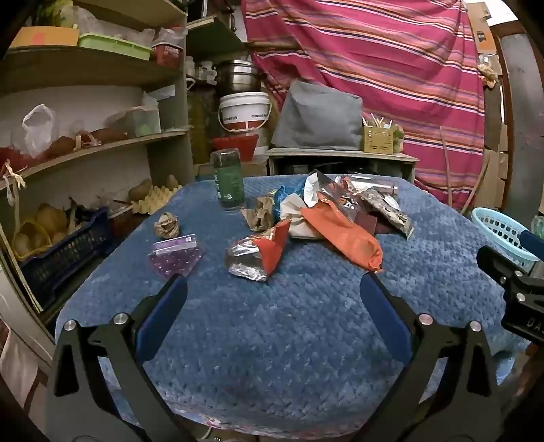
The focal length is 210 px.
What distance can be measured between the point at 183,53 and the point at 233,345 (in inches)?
40.98

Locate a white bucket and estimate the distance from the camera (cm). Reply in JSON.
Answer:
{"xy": [243, 112], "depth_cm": 102.5}

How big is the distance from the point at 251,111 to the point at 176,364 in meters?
1.133

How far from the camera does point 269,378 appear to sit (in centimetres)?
12.4

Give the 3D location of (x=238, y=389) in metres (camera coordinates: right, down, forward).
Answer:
(-0.025, 0.128, 0.114)

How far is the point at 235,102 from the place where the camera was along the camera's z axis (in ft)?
3.288

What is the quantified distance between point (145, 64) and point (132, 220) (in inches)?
21.90

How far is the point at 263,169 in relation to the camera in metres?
0.869

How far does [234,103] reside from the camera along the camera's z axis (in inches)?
39.57

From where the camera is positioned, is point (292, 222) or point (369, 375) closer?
point (369, 375)

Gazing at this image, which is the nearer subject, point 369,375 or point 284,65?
point 369,375

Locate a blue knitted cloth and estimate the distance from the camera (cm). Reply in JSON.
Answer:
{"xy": [272, 323], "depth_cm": 17.5}

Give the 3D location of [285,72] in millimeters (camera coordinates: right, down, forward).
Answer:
(88, -914, 1110)

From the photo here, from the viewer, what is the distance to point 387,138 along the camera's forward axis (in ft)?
2.781

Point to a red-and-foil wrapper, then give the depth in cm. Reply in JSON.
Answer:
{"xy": [258, 255], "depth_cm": 21.5}

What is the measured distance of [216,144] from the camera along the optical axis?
924 millimetres

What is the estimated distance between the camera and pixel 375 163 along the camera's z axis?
40.18 inches

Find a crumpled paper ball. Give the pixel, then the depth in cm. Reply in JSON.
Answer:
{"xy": [167, 224], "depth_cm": 32.3}

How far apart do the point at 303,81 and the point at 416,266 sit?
47.93 inches

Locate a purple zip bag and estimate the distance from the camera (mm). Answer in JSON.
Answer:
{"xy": [175, 255], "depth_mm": 273}

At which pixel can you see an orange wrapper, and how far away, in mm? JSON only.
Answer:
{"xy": [343, 235], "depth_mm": 268}

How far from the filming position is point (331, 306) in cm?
18.8

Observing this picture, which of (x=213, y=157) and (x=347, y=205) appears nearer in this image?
(x=347, y=205)
